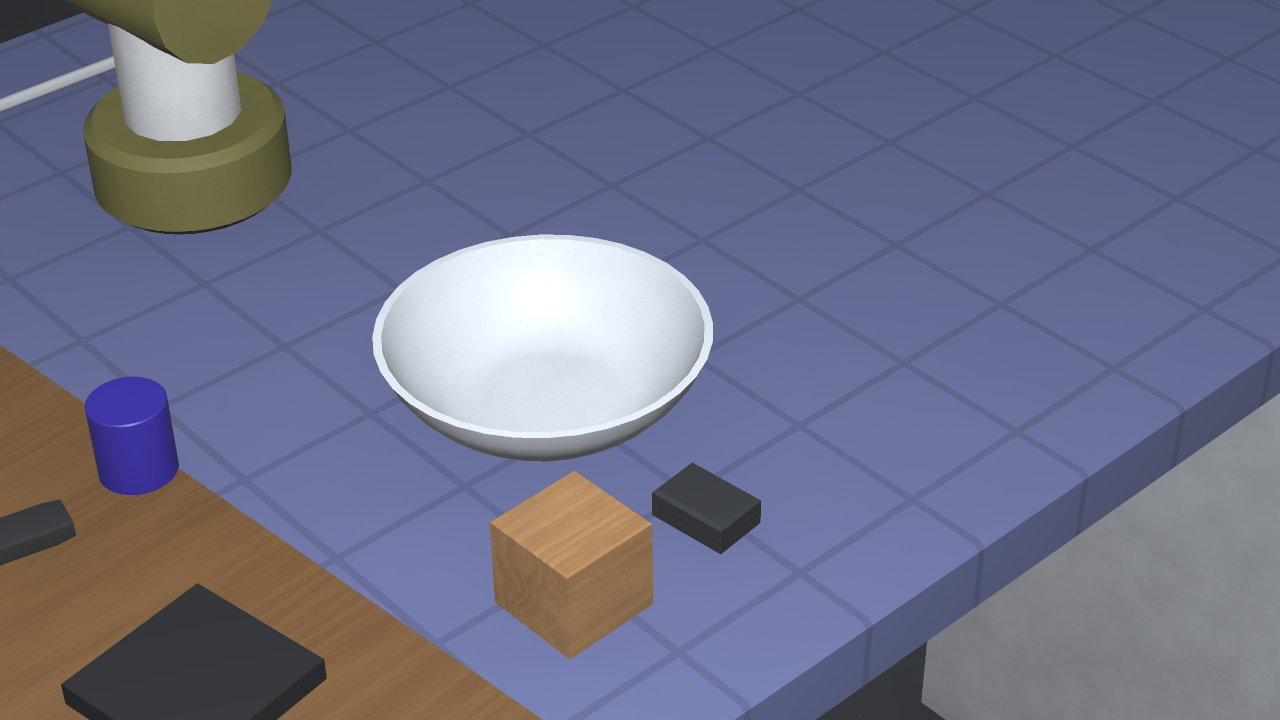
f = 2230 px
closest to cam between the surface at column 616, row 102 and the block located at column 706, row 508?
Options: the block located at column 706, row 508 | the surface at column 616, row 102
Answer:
the block located at column 706, row 508
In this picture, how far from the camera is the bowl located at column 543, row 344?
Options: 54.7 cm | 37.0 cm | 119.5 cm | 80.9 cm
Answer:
80.9 cm
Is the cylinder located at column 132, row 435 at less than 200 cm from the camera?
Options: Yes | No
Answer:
Yes
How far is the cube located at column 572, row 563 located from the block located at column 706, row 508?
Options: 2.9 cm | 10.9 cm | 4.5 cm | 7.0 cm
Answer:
7.0 cm
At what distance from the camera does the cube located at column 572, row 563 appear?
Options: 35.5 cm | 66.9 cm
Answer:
66.9 cm
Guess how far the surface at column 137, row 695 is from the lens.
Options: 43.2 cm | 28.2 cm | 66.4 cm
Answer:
66.4 cm
